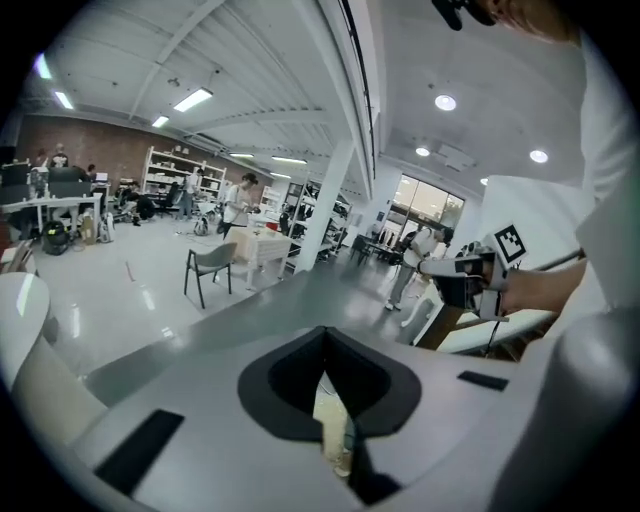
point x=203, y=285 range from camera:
173 cm
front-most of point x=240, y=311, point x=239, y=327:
Point x=239, y=327
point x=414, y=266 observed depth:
230 cm
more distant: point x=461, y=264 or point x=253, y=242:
Point x=253, y=242
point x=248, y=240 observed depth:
186 cm
